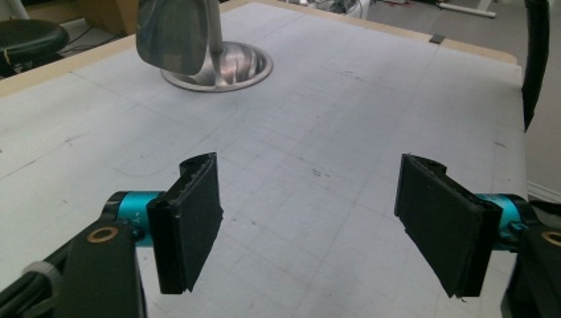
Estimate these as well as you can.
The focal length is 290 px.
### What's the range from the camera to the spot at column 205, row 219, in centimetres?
8.9 cm

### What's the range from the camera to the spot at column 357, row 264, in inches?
7.5 in

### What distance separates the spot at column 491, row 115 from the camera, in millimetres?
330 mm

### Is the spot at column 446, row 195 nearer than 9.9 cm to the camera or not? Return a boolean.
True

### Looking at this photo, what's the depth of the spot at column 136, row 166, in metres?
0.246 m

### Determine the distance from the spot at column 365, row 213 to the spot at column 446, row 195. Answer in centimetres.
14.7 cm

